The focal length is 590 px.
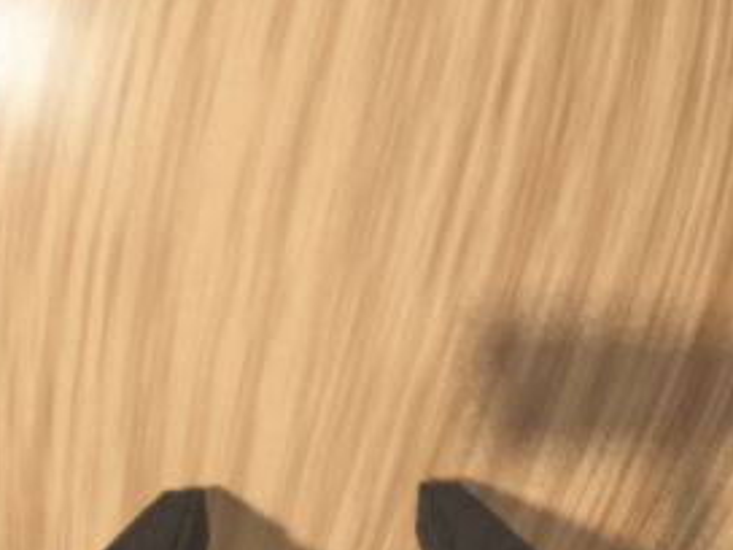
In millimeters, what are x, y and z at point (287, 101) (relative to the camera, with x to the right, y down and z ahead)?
(-13, -30, 99)

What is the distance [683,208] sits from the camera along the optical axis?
112mm

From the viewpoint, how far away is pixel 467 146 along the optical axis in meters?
0.104

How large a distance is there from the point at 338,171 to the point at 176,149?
0.028 meters

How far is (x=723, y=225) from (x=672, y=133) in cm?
2.4

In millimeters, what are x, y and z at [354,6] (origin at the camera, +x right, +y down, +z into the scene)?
(-1, -48, 98)

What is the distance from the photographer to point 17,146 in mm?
93

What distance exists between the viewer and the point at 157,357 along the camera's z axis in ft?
0.337

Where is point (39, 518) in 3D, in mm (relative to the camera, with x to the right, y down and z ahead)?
(-70, 50, 104)

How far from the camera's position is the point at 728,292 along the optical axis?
117 mm

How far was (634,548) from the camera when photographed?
0.126 m

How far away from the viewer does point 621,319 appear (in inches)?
4.51

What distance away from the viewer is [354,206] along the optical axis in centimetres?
10.3

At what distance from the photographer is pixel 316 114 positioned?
10.0 cm
